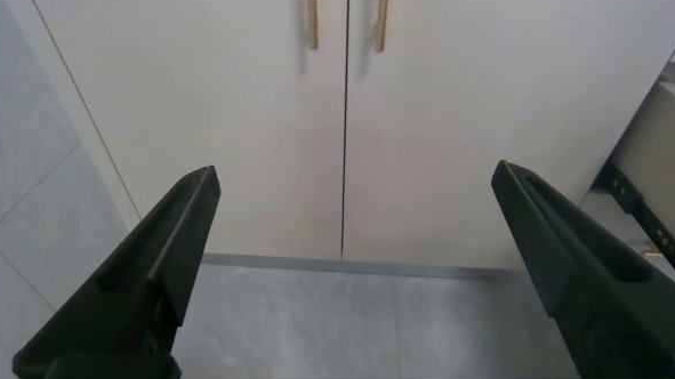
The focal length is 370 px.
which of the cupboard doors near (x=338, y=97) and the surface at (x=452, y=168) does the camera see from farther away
Farther: the surface at (x=452, y=168)
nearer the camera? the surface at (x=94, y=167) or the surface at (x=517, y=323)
The surface at (x=94, y=167), by the look of it.
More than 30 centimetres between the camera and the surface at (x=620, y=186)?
yes
